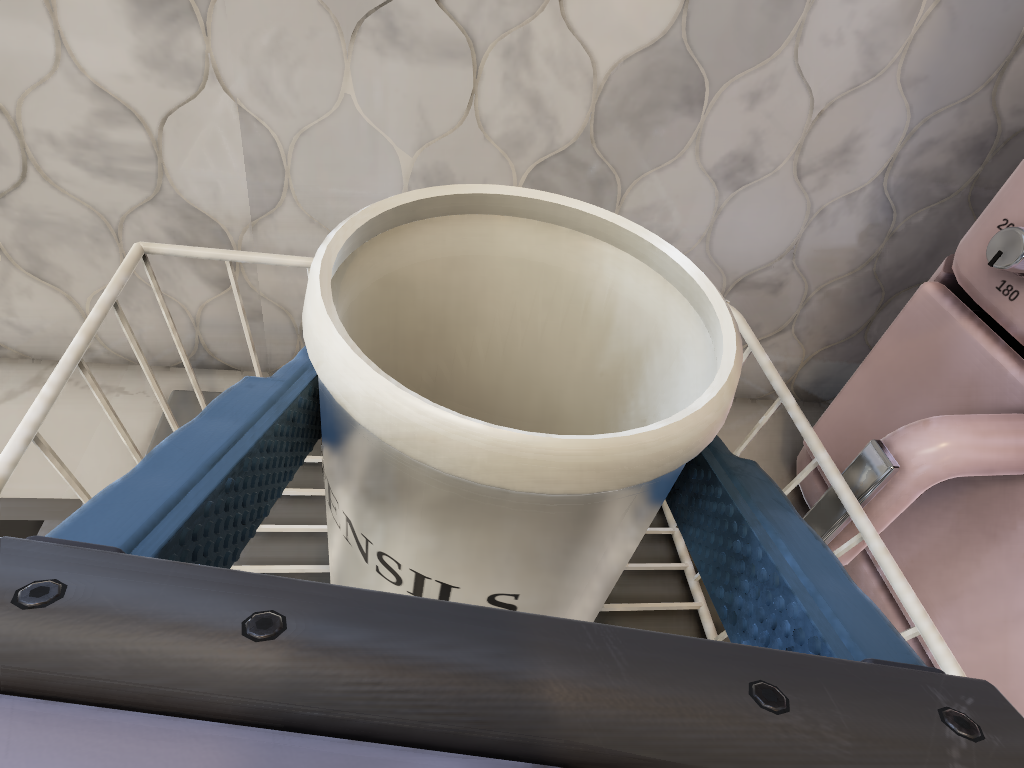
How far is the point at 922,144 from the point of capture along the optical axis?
0.365 meters

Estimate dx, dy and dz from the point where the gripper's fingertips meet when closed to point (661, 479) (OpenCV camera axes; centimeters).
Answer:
(3.8, 1.7, -6.8)

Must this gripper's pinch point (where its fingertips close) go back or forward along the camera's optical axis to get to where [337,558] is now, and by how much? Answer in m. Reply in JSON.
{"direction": "back", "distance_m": 0.020}

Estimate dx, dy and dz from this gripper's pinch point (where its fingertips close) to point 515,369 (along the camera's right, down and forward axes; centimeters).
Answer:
(0.5, -1.1, 2.8)

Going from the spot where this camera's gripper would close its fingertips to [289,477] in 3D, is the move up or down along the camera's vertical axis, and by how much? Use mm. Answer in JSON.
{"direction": "down", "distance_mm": 19}

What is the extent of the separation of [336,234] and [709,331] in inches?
4.00

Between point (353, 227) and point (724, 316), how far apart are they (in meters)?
0.099

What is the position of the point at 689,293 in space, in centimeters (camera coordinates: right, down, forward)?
(5.1, -2.6, 17.5)

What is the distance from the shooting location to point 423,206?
7.08 inches

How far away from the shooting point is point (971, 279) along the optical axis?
1.023 feet

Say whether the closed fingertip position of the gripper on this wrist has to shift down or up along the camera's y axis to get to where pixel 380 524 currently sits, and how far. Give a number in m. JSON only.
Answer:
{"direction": "down", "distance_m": 0.029}

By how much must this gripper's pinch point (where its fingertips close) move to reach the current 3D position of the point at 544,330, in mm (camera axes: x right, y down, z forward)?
(15, -24, 13)

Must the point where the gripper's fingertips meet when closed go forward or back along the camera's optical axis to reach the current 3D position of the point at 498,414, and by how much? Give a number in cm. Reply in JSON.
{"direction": "forward", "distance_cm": 4.6}

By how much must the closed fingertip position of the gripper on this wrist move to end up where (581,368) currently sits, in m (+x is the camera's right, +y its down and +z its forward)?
(0.029, -0.011, 0.014)

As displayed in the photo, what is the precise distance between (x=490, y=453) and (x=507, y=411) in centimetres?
13.7

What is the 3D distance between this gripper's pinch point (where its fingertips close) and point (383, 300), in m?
0.052

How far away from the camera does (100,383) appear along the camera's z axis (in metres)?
0.398

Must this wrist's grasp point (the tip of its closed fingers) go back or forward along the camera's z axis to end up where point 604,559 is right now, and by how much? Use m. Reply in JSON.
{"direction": "back", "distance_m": 0.051}

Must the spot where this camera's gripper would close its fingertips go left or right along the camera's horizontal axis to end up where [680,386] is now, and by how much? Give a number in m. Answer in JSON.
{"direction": "right", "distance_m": 0.052}

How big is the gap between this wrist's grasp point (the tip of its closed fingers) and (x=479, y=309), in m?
0.034
